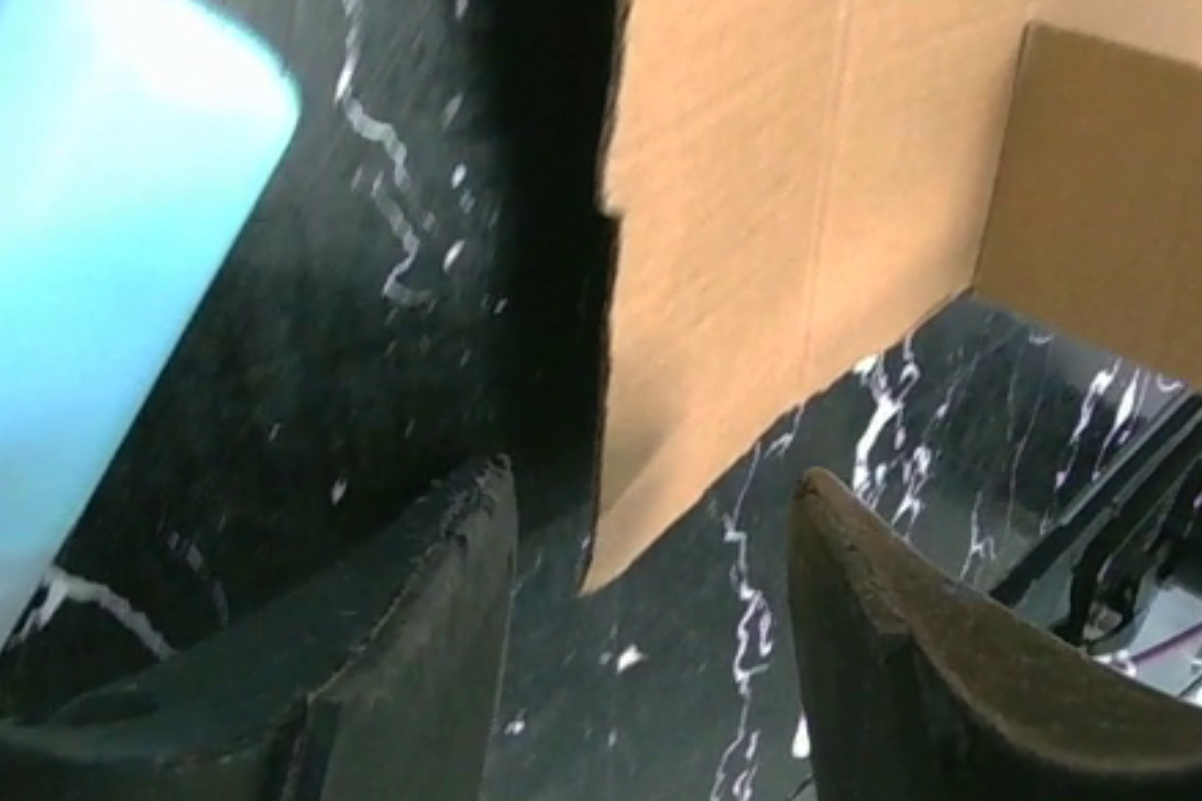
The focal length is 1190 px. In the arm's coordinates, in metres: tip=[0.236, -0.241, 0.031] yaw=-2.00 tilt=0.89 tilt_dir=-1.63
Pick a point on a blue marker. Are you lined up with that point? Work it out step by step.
Blue marker: pixel (108, 116)
Spot straight below the gripper: (596, 458)
Error right in the picture ≈ -0.053 m
Error up in the picture ≈ 0.067 m
Picture right, in the arm's axes = (cos(yaw), sin(yaw)) = (cos(-2.00), sin(-2.00)) = (-0.416, -0.909)
Picture up, in the arm's axes = (-sin(yaw), cos(yaw)) = (0.909, -0.416)
Move = error right × picture right + error up × picture up = -0.053 × (-0.416, -0.909) + 0.067 × (0.909, -0.416) = (0.083, 0.020) m
New position = tip + move = (0.236, -0.241) + (0.083, 0.020) = (0.319, -0.221) m
Distance to move = √(0.083² + 0.020²) = 0.085 m
Lined up (within 0.02 m)? 0.085 ≥ 0.02, so no
